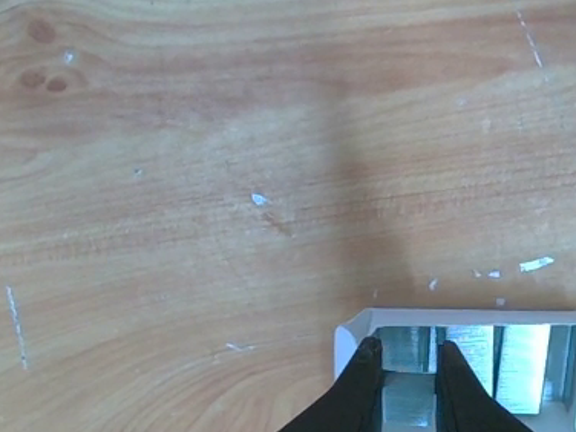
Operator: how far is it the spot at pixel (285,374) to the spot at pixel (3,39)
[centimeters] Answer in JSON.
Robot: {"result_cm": 10.1}
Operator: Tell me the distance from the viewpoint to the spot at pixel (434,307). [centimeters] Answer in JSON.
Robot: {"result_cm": 16.5}
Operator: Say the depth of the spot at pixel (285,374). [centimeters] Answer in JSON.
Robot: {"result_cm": 17.5}
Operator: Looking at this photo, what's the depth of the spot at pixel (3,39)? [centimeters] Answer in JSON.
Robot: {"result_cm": 16.1}
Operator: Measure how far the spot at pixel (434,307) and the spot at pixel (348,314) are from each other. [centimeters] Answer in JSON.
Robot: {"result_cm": 2.2}
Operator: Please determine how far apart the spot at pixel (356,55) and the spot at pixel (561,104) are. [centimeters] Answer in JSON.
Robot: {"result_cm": 4.9}
